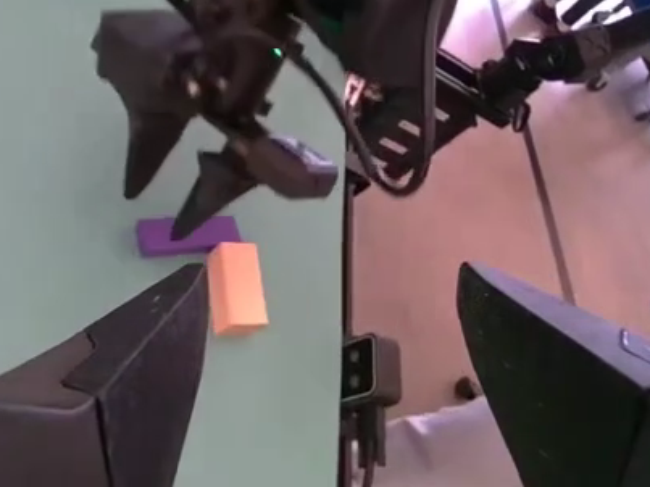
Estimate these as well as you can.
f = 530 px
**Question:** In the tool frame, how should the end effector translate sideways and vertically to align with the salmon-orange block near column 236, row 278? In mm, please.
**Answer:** 45 mm left, 119 mm down

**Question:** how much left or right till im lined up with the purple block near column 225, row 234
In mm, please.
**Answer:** 57 mm left

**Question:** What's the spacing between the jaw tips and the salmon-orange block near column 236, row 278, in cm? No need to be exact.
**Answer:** around 26 cm

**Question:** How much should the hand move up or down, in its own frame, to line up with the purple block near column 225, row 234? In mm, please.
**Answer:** 104 mm down

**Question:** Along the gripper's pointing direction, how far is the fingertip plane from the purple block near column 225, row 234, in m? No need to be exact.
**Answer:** around 0.27 m

